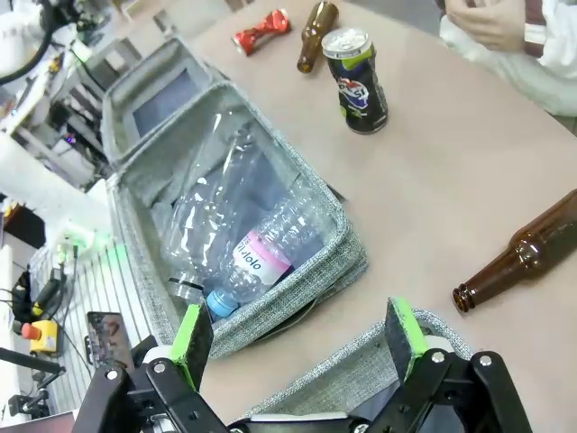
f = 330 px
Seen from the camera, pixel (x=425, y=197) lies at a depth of 0.303 m.
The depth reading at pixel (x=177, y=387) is 0.084 m.
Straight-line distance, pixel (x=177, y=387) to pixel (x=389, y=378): 0.234 m.
